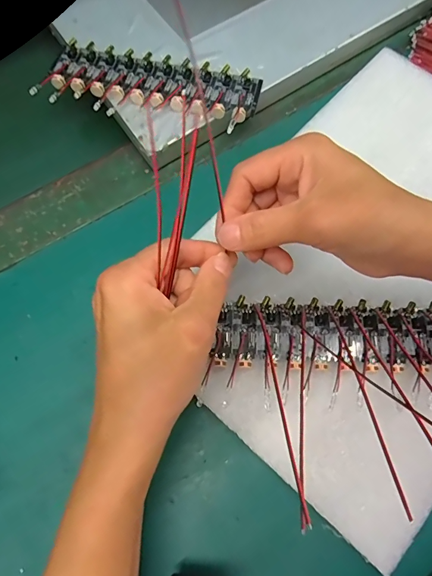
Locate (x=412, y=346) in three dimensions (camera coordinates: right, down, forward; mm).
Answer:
(125, 37, 243)

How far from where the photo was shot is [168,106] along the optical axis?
28.8cm

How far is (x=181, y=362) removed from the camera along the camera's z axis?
16.1 centimetres

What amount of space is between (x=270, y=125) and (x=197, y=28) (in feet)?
1.079

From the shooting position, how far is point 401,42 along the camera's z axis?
1.099 ft

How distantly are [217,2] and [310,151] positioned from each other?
1.481 ft

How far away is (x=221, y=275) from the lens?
0.634 feet

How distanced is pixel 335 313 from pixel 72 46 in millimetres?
294

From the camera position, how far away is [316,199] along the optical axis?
0.564ft

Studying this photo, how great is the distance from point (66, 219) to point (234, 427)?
194mm

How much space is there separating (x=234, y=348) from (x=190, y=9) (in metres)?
0.503

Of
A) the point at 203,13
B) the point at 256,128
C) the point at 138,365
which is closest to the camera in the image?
the point at 138,365

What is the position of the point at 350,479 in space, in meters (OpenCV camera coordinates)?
(0.078, 0.112, 0.222)

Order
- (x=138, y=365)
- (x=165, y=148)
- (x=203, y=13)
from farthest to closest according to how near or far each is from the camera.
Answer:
(x=203, y=13)
(x=165, y=148)
(x=138, y=365)

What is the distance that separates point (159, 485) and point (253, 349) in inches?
3.92

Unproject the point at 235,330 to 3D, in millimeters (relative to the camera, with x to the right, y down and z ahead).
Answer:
(12, 27, 245)

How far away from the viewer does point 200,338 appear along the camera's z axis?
16.5cm

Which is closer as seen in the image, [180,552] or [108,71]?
[180,552]

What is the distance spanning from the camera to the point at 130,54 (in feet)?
0.999

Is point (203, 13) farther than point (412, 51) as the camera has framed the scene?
Yes

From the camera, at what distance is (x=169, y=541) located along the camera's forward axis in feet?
0.729

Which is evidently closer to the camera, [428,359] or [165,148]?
[428,359]

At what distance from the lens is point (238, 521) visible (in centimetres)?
22.6
